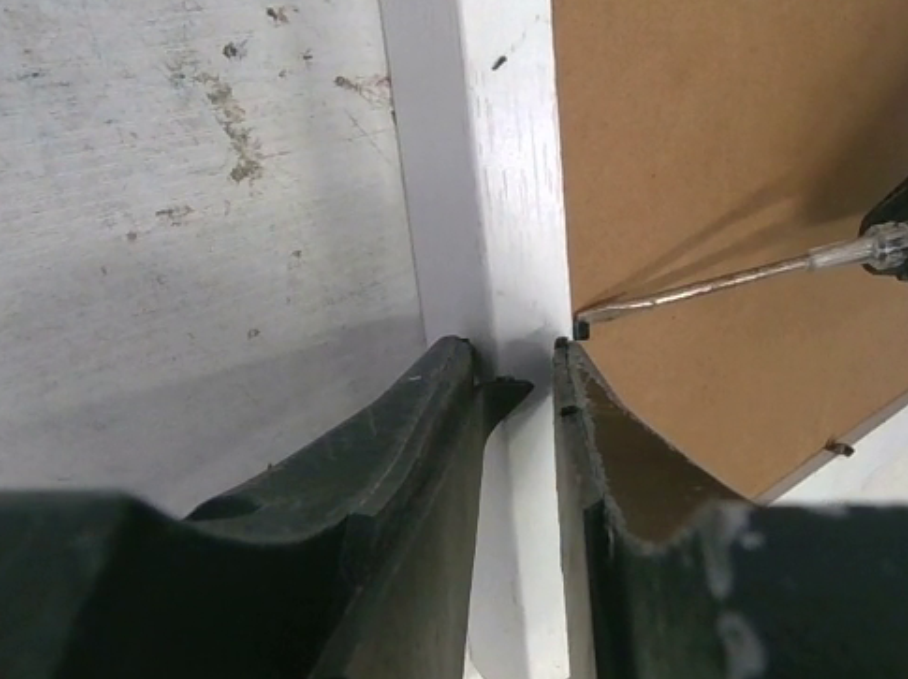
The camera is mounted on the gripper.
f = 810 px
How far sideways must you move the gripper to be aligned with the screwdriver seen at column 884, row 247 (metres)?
right by 0.082 m
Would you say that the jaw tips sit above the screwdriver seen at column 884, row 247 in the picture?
no
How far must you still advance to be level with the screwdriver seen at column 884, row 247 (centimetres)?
3.7 cm
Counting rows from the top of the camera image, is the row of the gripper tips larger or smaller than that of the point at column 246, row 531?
smaller
